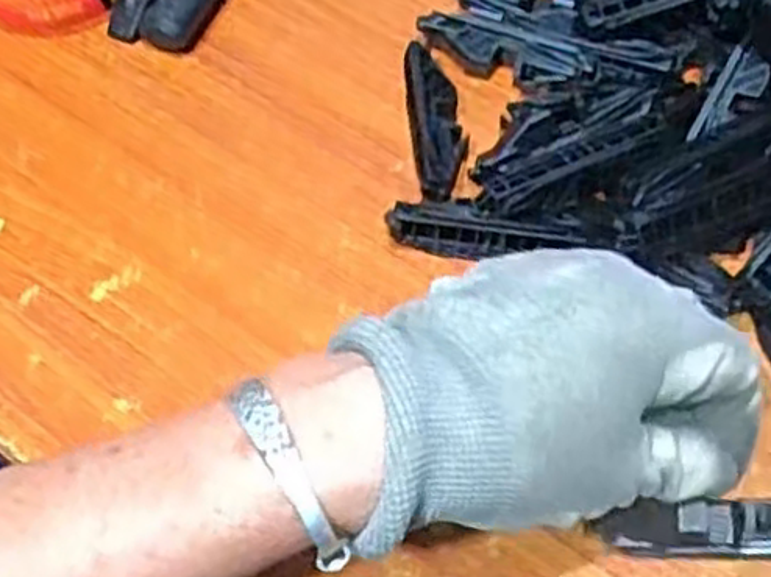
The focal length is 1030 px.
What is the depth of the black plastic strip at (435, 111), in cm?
42.4
